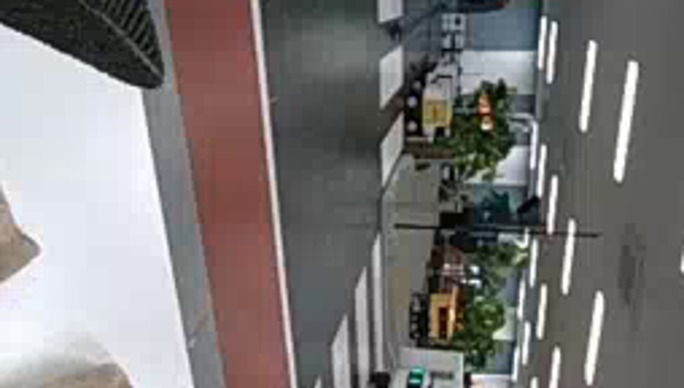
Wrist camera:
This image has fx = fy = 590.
Query: What's the depth of point (628, 111) in this frame?
1: 5 ft
2: 10 ft
3: 19 ft
4: 38 ft
Result: 3
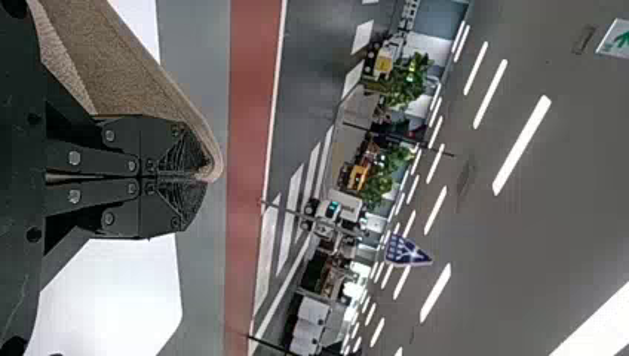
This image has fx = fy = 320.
Query: What's the depth of point (488, 97) in this frame?
1: 10 ft
2: 19 ft
3: 37 ft
4: 73 ft
Result: 2
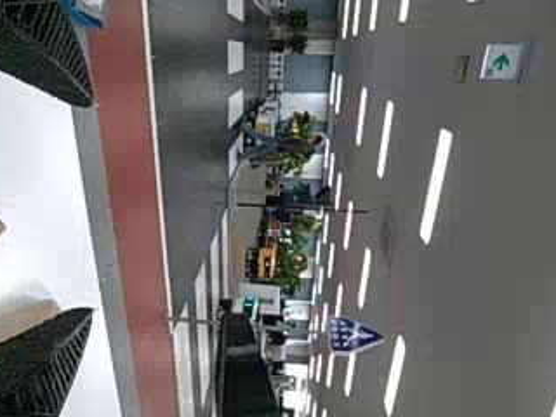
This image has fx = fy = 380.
Query: What's the depth of point (185, 219) in this frame?
1: 21 ft
2: 9 ft
3: 13 ft
4: 6 ft
Result: 3
